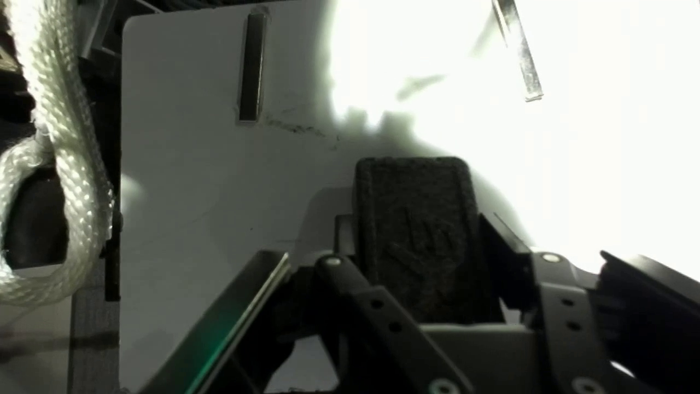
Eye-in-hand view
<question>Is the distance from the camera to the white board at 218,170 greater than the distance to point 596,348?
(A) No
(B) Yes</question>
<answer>B</answer>
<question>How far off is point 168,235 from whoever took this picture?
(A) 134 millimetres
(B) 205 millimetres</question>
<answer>B</answer>
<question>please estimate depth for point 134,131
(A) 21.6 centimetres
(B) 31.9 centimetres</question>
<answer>A</answer>
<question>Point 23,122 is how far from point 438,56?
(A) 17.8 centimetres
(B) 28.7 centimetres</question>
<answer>B</answer>
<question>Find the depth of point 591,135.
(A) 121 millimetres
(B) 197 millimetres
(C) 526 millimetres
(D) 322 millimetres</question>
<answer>B</answer>
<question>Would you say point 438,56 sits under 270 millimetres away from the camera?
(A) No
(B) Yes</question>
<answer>B</answer>
